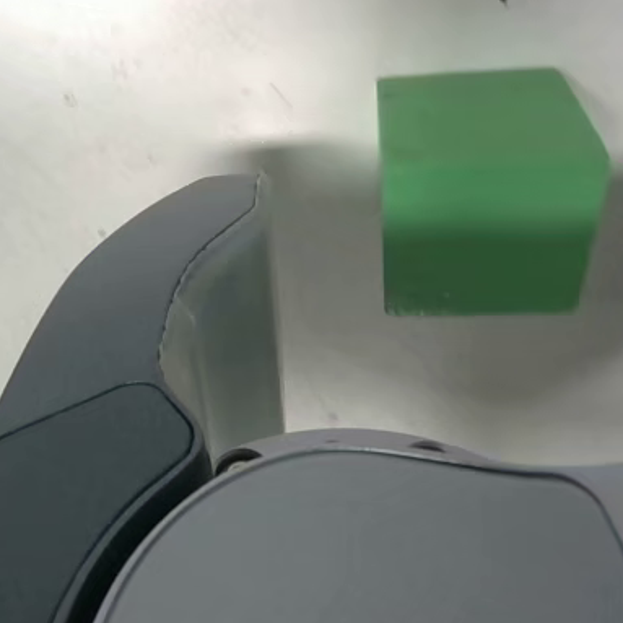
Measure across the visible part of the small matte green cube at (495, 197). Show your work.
Physical size ≈ 5.4 cm
Opposite edges: (491, 70), (500, 314)
Apparent size = √((500 − 491)² + (314 − 70)²) = 244 px
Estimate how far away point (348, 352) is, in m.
0.21
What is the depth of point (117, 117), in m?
0.16
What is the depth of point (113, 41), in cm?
15.1
